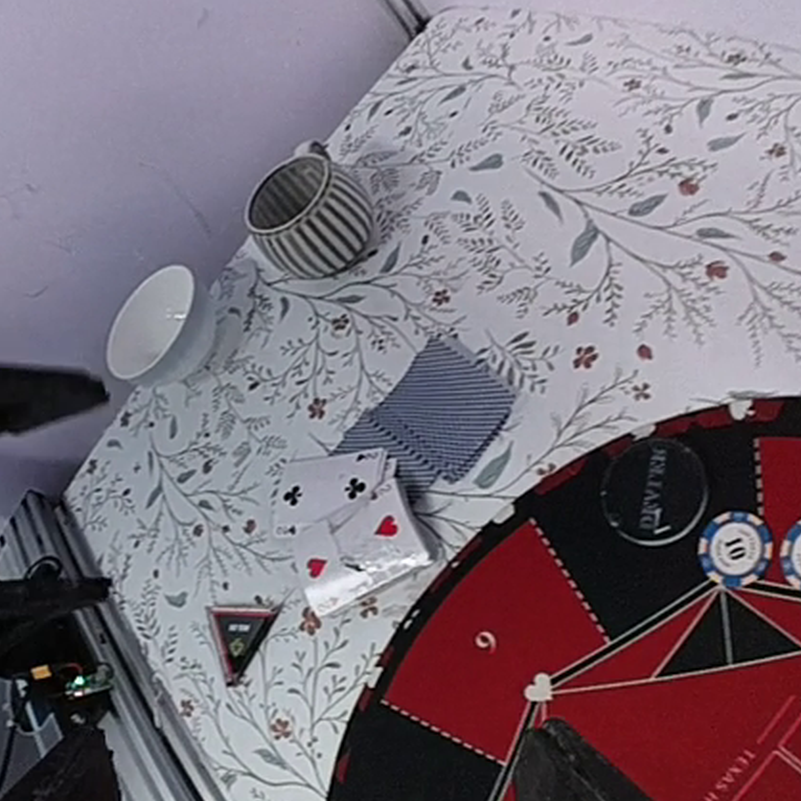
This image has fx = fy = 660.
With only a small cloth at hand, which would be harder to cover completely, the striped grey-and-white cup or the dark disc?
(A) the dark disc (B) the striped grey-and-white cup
(B)
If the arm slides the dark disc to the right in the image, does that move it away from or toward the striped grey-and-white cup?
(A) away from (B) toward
(A)
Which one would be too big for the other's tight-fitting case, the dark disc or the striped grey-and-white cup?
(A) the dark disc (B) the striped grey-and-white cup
(B)
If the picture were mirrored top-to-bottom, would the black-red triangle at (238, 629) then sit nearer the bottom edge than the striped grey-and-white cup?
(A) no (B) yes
(A)
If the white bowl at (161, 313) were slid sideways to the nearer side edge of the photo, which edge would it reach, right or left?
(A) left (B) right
(A)
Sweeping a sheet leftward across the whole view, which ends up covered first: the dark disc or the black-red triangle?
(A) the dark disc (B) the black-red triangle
(A)
